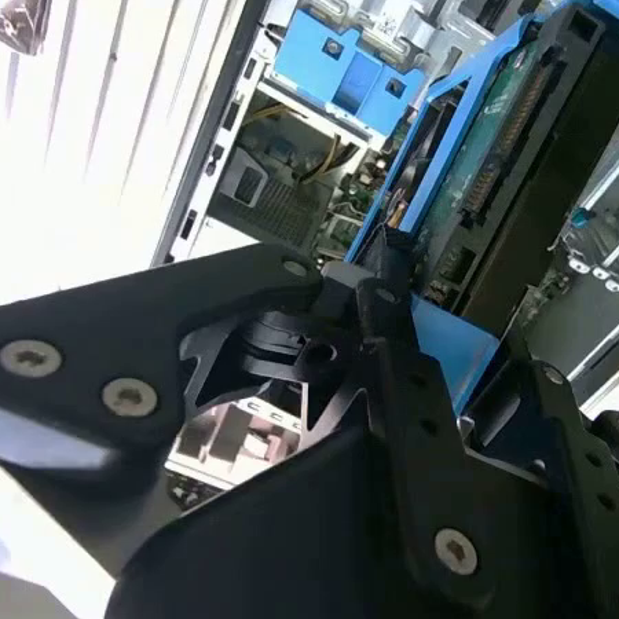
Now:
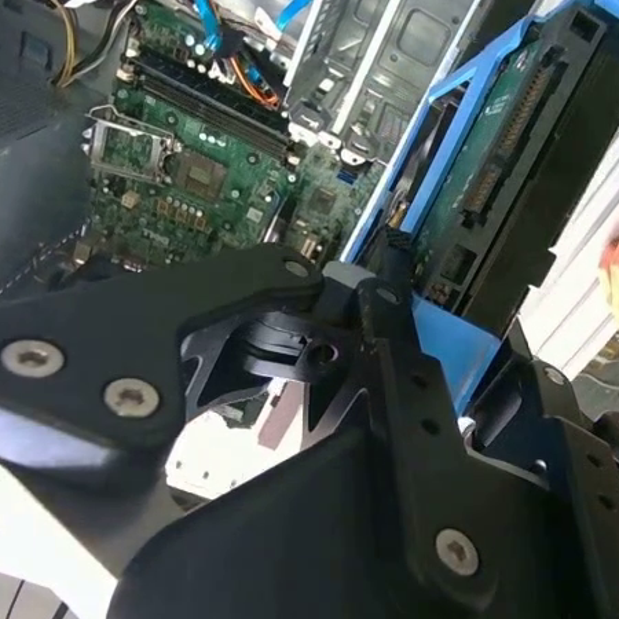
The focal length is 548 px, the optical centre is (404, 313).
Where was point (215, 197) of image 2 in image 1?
hidden
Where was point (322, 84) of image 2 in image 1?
hidden
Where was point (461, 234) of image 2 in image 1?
moved
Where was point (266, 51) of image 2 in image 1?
hidden
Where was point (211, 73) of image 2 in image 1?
hidden
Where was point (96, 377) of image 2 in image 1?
on the gripper
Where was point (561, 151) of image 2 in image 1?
moved
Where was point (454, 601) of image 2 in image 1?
on the gripper
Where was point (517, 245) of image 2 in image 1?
moved
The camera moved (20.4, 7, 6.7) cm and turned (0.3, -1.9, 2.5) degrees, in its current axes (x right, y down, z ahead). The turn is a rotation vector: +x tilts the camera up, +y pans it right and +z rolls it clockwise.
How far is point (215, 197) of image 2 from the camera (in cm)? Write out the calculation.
Same point in image 1: hidden, so can't triangulate
Estimated depth ≈ 50.8 cm
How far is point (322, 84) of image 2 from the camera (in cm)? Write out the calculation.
Same point in image 1: hidden, so can't triangulate
Estimated depth ≈ 42.3 cm
